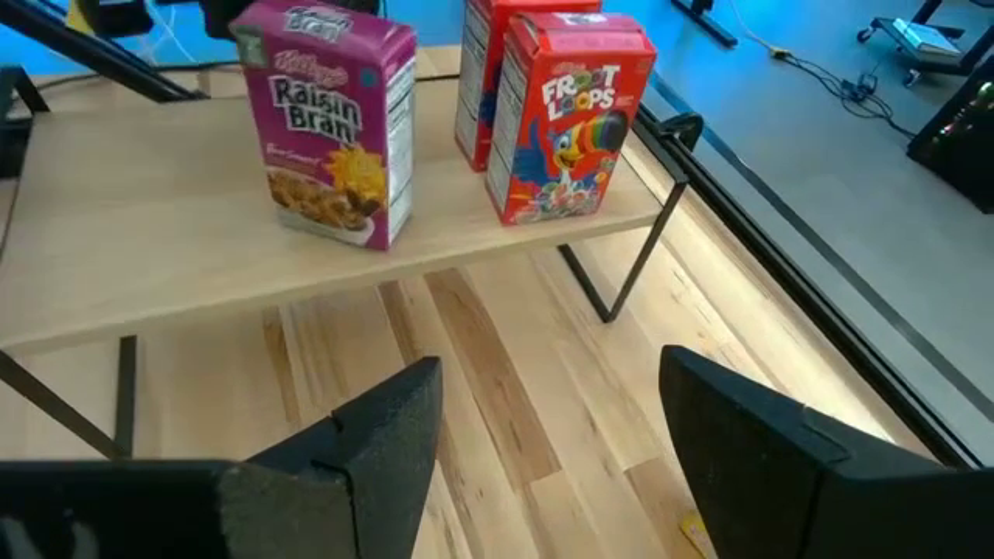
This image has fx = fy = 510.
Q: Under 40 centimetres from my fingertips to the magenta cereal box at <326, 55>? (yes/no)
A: Yes
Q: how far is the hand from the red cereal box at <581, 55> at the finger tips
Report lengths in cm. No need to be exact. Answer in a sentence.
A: Measured at the fingertips, my distance to the red cereal box at <581, 55> is 20 centimetres.
